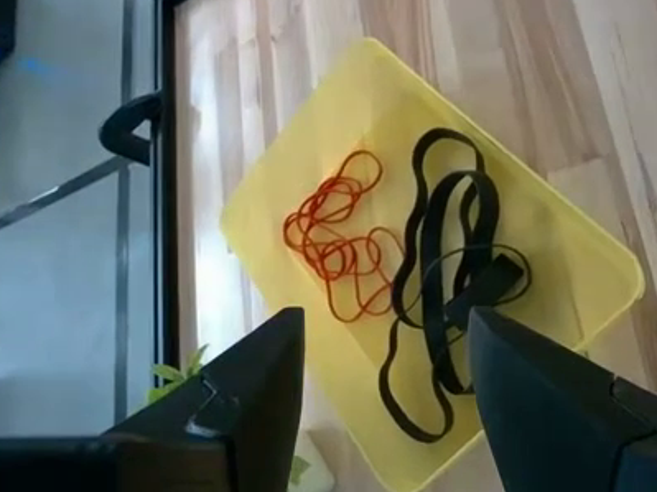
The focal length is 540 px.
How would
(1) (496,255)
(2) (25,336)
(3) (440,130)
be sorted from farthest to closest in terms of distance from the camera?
(2) (25,336), (3) (440,130), (1) (496,255)

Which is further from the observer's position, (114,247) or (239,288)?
(114,247)

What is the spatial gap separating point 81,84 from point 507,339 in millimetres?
2866

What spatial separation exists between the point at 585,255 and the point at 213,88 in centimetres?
41.3

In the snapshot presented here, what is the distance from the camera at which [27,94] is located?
2.881m

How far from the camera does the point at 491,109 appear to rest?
1.236ft

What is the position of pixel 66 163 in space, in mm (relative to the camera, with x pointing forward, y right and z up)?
(2500, -1211, 382)

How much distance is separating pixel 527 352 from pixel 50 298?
2.619 m

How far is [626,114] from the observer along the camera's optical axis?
1.057ft

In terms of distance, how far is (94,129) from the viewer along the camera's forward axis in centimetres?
242.2

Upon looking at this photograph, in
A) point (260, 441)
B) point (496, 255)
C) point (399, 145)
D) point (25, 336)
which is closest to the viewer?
point (260, 441)

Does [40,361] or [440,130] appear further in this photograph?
[40,361]

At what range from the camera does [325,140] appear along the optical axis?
0.429m

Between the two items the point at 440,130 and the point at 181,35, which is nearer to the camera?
the point at 440,130

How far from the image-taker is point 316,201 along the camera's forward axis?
0.451 m

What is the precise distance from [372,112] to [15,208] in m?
2.805

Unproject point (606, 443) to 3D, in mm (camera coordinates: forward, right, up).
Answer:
(59, 32, -23)

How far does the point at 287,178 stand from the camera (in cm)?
44.4

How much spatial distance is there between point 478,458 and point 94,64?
8.797 feet

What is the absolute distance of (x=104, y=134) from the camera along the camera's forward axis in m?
0.598

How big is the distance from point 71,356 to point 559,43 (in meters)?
2.284

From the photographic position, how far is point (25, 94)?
289.3 cm

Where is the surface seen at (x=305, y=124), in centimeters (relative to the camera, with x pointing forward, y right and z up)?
(41.2, -1.7, 9.4)
